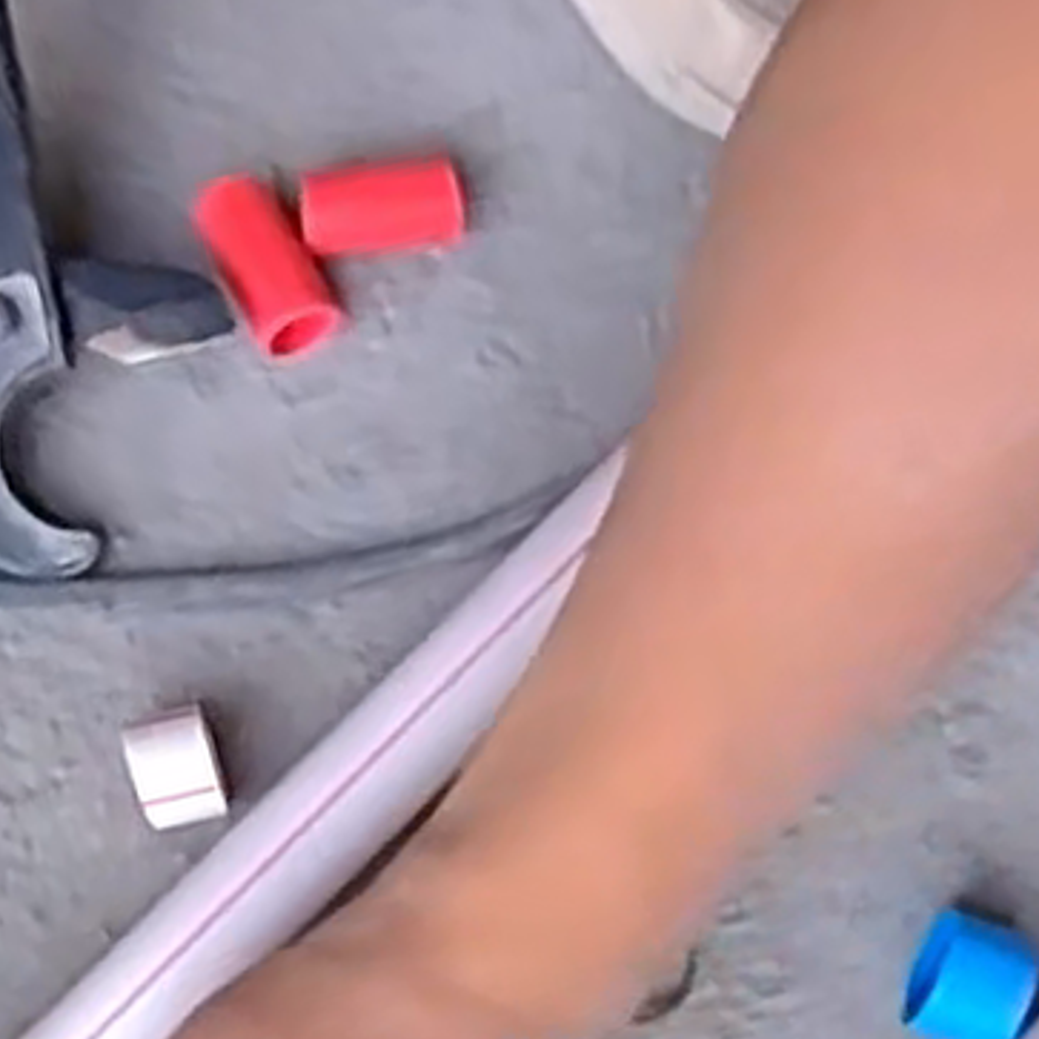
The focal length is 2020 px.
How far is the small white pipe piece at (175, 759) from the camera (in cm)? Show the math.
Edges: (159, 714), (192, 827)
Real size ≈ 2.6 cm
Size in the image = √((192 − 159)² + (827 − 714)²) = 118 px
Depth = focal length × real size / size in the image = 2020 × 2.6 / 118 = 44.5 cm
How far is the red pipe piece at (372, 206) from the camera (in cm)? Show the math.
Edges: (297, 214), (469, 200)
Real size ≈ 4.1 cm
Size in the image = √((469 − 297)² + (214 − 200)²) = 173 px
Depth = focal length × real size / size in the image = 2020 × 4.1 / 173 = 47.9 cm
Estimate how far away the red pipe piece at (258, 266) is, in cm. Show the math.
Edges: (216, 179), (312, 350)
Real size ≈ 4.7 cm
Size in the image = √((312 − 216)² + (350 − 179)²) = 196 px
Depth = focal length × real size / size in the image = 2020 × 4.7 / 196 = 48.4 cm
